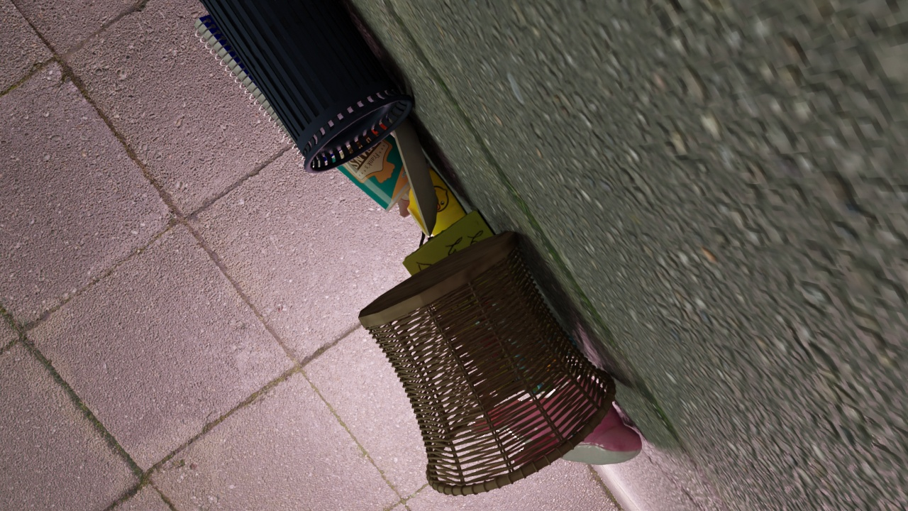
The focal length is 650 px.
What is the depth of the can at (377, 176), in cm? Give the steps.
Edges: (338, 169), (392, 135)
True size parallel to the image plane ≈ 10.0 cm
Size in the image = √((392 − 338)² + (169 − 135)²) = 64 px
Depth = focal length × true size ÷ size in the image = 650 × 10.0 ÷ 64 = 101.6 cm
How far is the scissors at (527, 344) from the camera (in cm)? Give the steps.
Edges: (540, 304), (540, 394)
True size parallel to the image plane ≈ 11.2 cm
Size in the image = 394 − 304 = 90 px
Depth = focal length × true size ÷ size in the image = 650 × 11.2 ÷ 90 = 80.9 cm
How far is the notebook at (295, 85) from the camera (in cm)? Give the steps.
Edges: (205, 0), (337, 167)
True size parallel to the image plane ≈ 26.5 cm
Size in the image = √((337 − 205)² + (167 − 0)²) = 213 px
Depth = focal length × true size ÷ size in the image = 650 × 26.5 ÷ 213 = 80.9 cm
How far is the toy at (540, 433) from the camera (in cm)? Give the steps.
Edges: (476, 429), (637, 432)
True size parallel to the image plane ≈ 22.1 cm
Size in the image = √((637 − 476)² + (432 − 429)²) = 161 px
Depth = focal length × true size ÷ size in the image = 650 × 22.1 ÷ 161 = 89.2 cm
